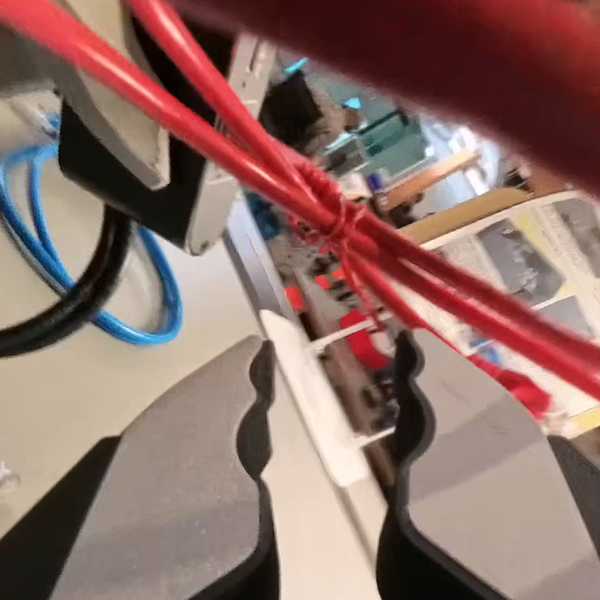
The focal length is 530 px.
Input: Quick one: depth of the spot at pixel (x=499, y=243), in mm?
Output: 697 mm
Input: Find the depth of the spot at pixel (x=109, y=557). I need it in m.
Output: 0.070 m
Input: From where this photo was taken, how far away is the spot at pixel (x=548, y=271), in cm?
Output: 67.7 cm
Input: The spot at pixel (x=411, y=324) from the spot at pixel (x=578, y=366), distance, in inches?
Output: 2.1 in
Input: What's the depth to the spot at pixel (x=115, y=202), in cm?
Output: 16.9 cm
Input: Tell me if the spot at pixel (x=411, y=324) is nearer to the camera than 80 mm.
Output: nope
